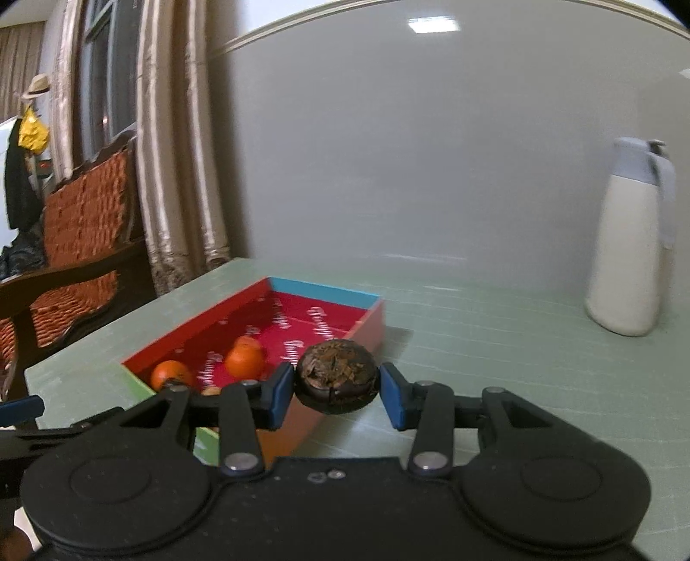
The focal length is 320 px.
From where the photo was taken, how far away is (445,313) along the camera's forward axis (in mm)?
420

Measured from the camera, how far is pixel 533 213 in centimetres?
43.0

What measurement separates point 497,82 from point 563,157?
0.156 meters

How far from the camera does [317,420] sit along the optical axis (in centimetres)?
25.3

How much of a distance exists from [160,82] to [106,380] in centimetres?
63.9

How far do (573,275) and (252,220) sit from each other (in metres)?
0.681

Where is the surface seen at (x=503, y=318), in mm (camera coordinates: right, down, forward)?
(224, 33, 389)

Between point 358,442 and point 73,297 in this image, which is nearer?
point 358,442

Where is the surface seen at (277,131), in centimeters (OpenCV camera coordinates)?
(-12.6, -34.0, 60.5)

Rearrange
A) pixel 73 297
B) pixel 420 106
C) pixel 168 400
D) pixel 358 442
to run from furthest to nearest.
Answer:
pixel 73 297
pixel 420 106
pixel 358 442
pixel 168 400

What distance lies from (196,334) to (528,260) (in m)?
0.499

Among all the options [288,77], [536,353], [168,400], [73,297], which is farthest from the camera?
[73,297]

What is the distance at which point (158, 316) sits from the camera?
45.7cm

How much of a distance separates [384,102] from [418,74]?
0.081 metres

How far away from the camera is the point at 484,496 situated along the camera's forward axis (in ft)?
0.143

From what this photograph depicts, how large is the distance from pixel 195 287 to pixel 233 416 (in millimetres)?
540

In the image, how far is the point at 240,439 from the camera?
0.212ft

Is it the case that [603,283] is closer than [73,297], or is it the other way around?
[603,283]

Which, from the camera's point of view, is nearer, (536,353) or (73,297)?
(536,353)

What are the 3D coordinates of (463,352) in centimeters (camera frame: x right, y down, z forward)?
(14.1, 6.6, 33.4)

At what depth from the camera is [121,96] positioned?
1038mm

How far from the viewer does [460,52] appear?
1.251 ft

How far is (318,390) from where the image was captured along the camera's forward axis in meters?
0.125
